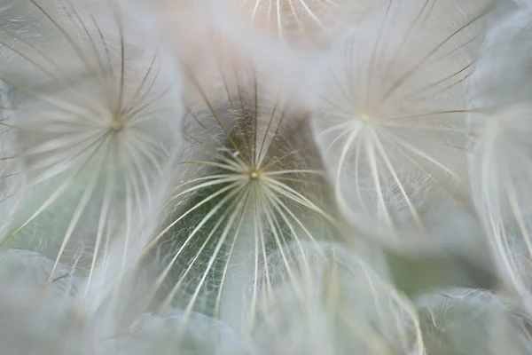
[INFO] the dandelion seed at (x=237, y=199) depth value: 62mm
